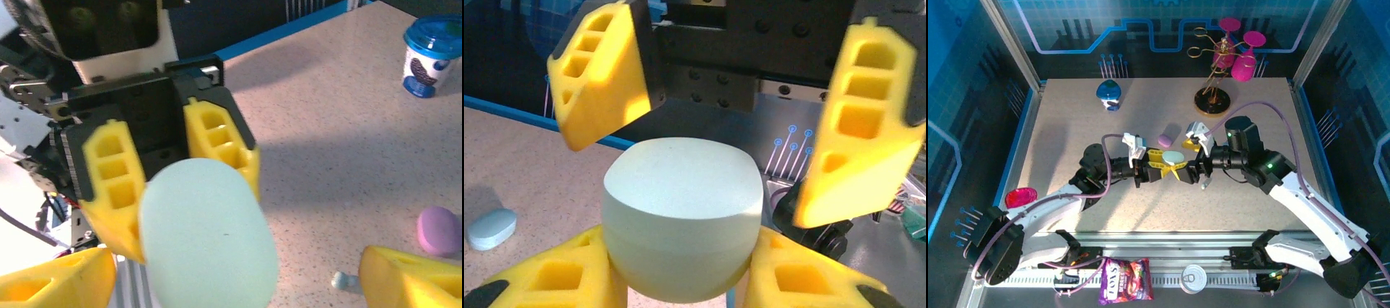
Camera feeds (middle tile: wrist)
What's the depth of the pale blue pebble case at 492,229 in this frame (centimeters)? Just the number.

38.9

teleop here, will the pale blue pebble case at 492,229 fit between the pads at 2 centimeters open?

no

